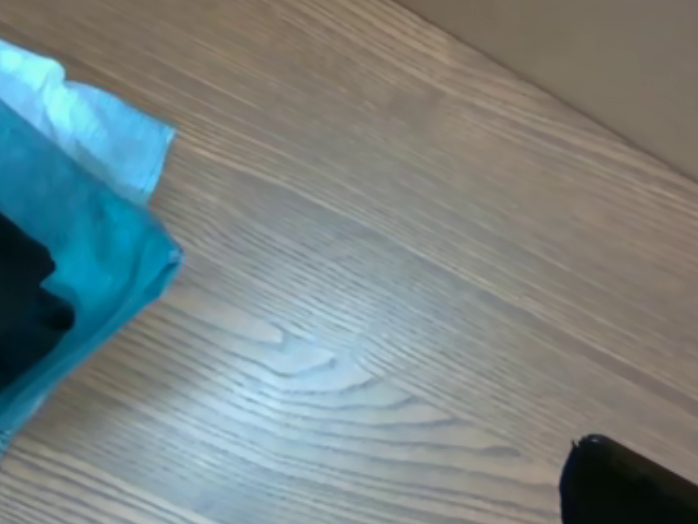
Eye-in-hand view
I'm checking: pixel (208, 120) further than 210 millimeters from the camera?
Answer: yep
Depth-wise, how much farther is pixel (173, 188) than pixel (45, 242)?
Answer: 84 millimeters
What is the Euclidean distance between pixel (173, 188) and pixel (36, 395)?
Answer: 150 millimeters
quick check: pixel (276, 90) or pixel (627, 204) closer to cam?
Answer: pixel (276, 90)
Give me the depth of pixel (597, 489).
Answer: 91 millimeters
